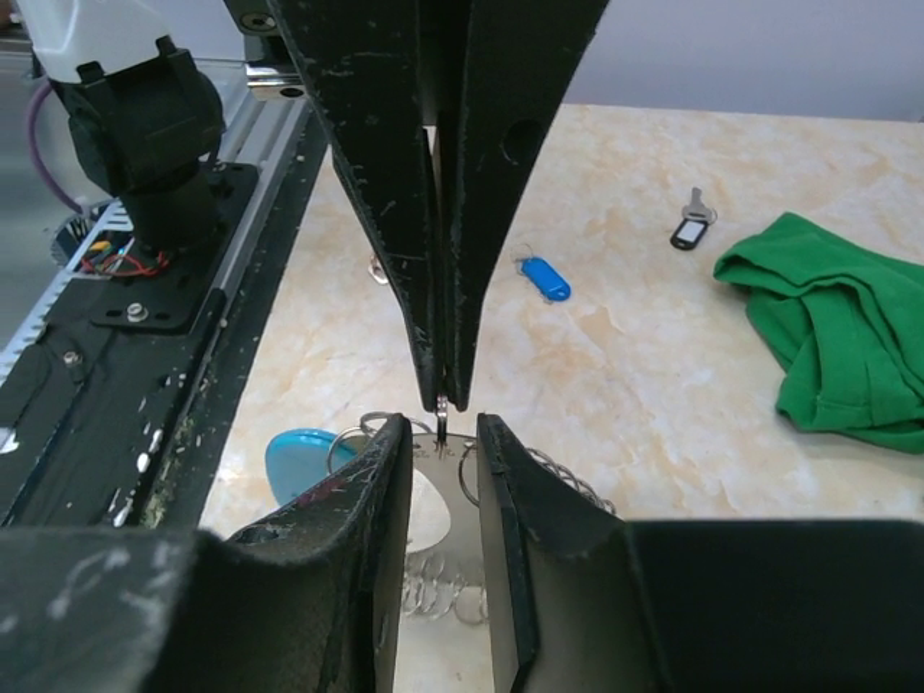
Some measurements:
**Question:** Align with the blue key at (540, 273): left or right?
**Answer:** right

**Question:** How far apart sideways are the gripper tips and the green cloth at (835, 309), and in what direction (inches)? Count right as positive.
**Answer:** 9.7

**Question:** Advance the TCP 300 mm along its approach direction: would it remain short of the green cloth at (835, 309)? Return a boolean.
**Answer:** False

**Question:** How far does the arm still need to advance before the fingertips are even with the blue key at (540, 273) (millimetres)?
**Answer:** 249

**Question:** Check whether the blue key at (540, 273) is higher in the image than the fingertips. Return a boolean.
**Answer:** True

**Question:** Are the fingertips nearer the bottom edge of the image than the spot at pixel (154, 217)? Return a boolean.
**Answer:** True

